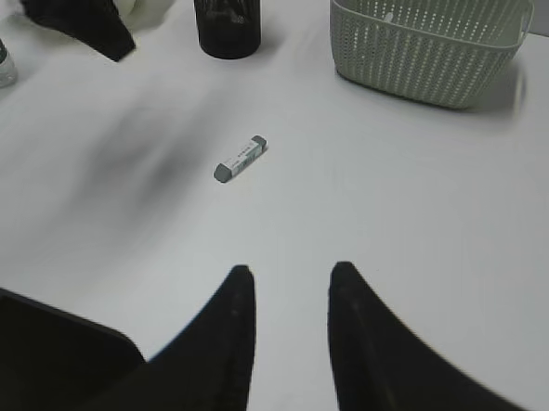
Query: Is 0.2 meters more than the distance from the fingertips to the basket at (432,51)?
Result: No.
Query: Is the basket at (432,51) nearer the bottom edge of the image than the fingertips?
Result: No.
